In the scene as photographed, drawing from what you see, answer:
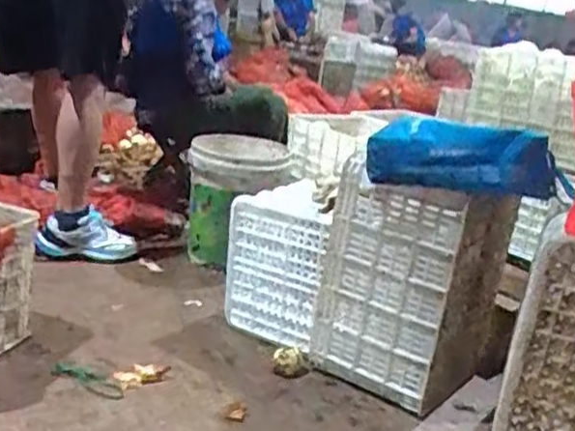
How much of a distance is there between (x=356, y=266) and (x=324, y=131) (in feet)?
2.585

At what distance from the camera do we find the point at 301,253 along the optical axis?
4.973ft

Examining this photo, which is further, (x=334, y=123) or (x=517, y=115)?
(x=334, y=123)

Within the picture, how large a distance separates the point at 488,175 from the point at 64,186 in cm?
109.5

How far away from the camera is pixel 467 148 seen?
3.990 feet

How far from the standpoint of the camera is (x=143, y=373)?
141.1 cm

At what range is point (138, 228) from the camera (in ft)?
6.751

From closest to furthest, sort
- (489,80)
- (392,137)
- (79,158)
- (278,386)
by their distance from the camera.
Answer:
1. (392,137)
2. (278,386)
3. (79,158)
4. (489,80)

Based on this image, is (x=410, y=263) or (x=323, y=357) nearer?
(x=410, y=263)

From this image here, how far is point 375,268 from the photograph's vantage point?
137.8 cm

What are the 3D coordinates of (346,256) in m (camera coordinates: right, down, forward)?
(0.117, 0.081, 1.403)

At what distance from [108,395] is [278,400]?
33.2 cm

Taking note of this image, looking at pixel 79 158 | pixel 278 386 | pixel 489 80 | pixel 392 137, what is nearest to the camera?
pixel 392 137

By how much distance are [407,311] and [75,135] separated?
85.0 cm

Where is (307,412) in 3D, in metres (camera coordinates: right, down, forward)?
(0.040, 0.386, 1.387)

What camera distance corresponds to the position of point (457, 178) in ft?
4.104

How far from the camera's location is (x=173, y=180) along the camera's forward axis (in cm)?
240.7

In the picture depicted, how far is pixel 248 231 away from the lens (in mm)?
1533

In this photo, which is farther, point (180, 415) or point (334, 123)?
point (334, 123)

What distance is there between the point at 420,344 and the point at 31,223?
81.5 cm

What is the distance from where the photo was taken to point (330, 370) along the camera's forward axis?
59.07 inches

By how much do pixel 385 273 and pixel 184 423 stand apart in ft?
1.547

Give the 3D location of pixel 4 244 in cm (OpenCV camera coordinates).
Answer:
(-54.6, 5.7, 135.9)
